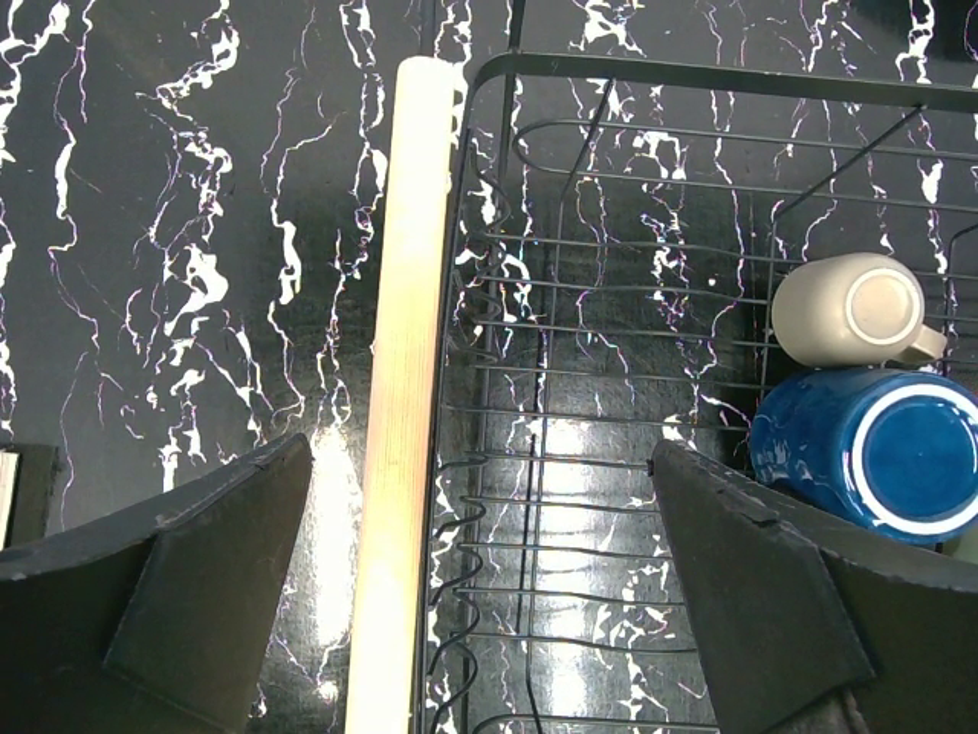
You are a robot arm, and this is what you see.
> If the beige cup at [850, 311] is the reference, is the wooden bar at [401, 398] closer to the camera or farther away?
Closer.
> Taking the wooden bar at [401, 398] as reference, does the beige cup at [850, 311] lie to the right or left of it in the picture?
Right.
